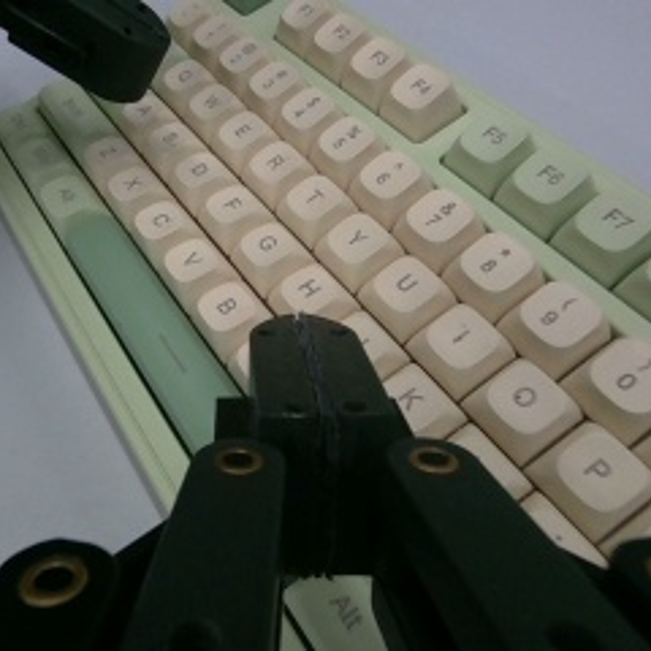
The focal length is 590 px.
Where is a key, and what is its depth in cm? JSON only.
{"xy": [587, 473], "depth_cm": 11.5}
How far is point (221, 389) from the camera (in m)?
0.142
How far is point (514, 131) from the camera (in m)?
0.154
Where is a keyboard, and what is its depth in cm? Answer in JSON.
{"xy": [316, 183], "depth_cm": 16.6}
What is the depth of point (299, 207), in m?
0.164
